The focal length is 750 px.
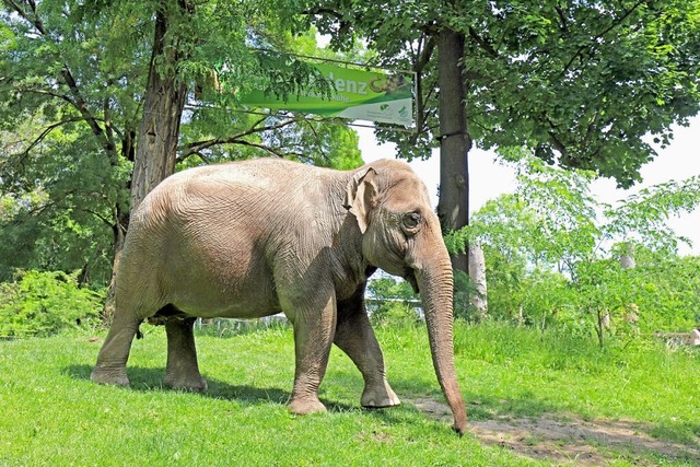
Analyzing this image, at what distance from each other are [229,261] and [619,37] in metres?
12.1

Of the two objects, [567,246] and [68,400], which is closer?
[68,400]

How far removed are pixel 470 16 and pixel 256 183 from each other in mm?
9197

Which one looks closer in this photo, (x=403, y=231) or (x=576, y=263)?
(x=403, y=231)

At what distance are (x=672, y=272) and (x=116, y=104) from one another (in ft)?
55.7

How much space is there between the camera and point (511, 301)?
26.8 meters

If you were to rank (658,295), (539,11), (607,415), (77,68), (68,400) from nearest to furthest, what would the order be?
(68,400)
(607,415)
(658,295)
(539,11)
(77,68)

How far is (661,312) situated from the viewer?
12.2 m

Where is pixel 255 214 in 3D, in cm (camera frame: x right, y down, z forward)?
(-97, -19, 775)

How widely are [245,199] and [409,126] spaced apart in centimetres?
1083

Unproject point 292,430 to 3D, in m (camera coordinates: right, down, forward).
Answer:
(-0.49, 1.69, 6.46)

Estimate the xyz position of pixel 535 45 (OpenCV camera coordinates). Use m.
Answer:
(4.01, -4.07, 16.33)

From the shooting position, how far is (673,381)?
11.1m

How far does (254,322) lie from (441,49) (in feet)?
25.5

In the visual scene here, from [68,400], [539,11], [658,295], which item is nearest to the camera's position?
[68,400]

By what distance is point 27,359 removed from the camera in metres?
9.98

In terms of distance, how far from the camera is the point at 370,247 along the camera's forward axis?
7.19 m

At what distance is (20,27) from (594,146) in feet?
52.3

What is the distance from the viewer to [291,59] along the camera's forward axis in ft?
47.3

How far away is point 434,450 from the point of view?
6047mm

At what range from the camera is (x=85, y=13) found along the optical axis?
13.6 meters

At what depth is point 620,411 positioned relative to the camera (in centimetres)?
889

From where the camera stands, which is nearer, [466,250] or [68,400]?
[68,400]
